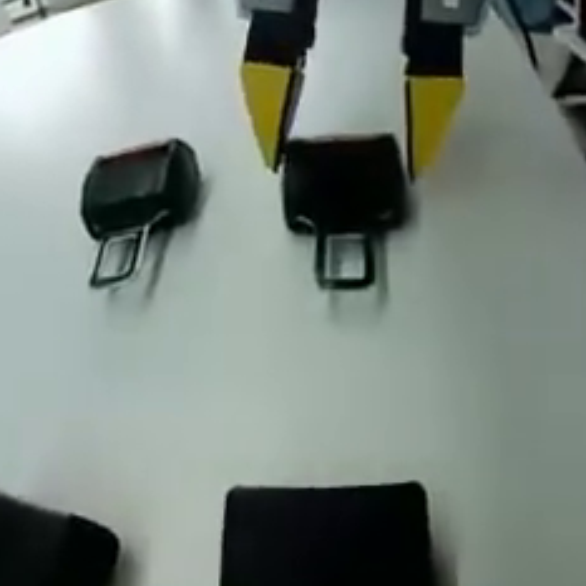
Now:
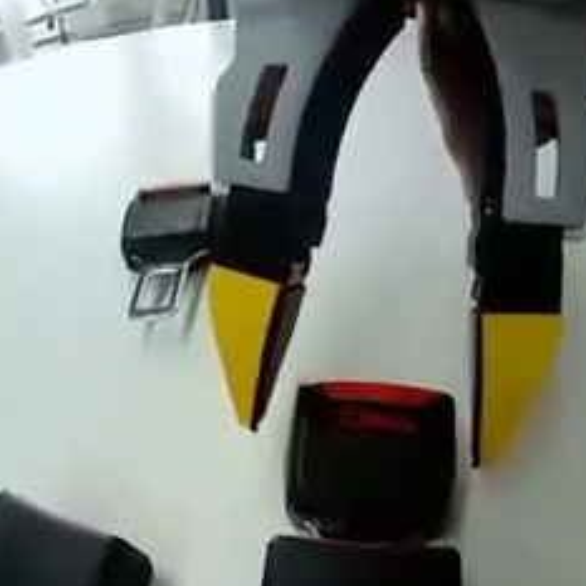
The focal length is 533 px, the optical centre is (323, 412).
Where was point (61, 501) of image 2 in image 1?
[28, 487]
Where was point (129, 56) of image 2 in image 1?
[108, 20]
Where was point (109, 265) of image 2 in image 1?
[74, 237]
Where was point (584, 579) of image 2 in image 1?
[570, 538]
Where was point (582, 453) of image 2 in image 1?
[567, 401]
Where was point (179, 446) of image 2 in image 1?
[144, 416]
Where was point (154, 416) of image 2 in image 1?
[119, 387]
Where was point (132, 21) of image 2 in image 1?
out of view
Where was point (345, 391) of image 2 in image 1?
moved
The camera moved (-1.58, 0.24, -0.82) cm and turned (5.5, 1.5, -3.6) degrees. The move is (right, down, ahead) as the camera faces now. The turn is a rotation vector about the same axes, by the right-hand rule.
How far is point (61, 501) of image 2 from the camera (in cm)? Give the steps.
Same point in image 1: (28, 487)
Lens distortion: too large to triangulate
Depth ~ 16.5 cm
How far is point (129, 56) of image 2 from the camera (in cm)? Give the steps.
Same point in image 1: (108, 20)
Lens distortion: too large to triangulate
Depth ~ 48.8 cm
